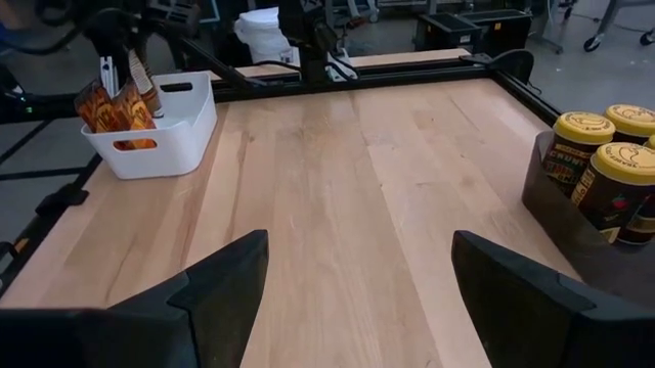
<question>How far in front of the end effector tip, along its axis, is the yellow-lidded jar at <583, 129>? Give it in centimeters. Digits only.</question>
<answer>22.0</answer>
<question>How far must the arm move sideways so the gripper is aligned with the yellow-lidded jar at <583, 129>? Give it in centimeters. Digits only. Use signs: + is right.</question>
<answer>23.4</answer>
